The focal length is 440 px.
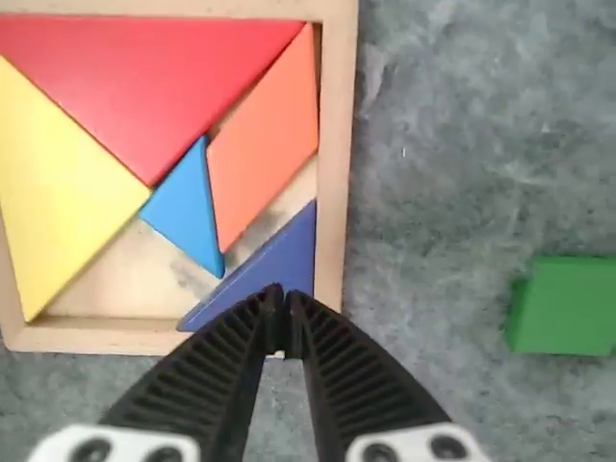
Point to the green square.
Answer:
[563, 304]

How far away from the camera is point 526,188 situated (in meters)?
0.151

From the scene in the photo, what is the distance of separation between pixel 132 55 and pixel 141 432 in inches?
4.25

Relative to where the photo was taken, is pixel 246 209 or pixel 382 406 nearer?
pixel 382 406

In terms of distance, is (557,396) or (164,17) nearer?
(164,17)

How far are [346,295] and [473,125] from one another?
7.4 centimetres

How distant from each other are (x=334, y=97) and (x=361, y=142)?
0.74 inches

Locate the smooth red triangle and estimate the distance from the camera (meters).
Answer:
(145, 68), 0.135 meters

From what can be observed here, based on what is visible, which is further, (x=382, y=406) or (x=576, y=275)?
(x=576, y=275)

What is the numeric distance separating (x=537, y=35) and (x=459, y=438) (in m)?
0.121

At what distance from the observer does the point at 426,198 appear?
0.153 meters

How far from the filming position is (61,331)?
0.165 m

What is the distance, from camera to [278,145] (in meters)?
0.142

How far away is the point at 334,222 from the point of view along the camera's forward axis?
15.0cm

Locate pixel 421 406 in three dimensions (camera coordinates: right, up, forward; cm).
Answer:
(2.2, -3.4, 8.4)

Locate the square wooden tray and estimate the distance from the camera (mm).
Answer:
[337,145], 142 mm

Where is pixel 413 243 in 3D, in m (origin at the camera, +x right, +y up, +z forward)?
(0.040, -0.006, 0.158)

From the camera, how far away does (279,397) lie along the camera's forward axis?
0.598ft

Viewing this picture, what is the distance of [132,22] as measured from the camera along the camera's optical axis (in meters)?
0.131

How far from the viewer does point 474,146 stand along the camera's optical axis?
0.147m
